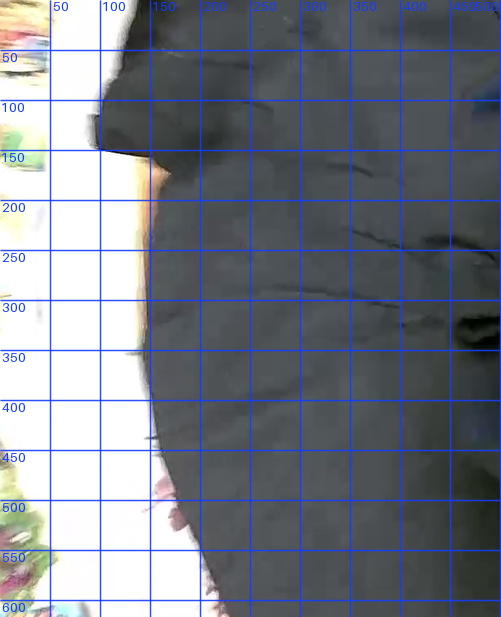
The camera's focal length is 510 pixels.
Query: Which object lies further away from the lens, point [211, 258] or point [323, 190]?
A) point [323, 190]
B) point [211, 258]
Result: B
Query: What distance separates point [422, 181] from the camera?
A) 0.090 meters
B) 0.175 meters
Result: B
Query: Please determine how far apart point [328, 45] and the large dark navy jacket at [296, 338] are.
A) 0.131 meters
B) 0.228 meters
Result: A
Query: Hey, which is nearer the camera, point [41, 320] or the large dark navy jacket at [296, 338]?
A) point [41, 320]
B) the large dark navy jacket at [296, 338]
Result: B
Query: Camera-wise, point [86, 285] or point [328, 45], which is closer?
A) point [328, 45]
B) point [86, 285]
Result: A
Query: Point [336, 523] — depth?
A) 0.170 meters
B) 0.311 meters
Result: A
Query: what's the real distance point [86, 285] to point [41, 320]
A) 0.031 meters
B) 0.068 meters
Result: B
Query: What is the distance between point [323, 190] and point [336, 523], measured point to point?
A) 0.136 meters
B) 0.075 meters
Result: A
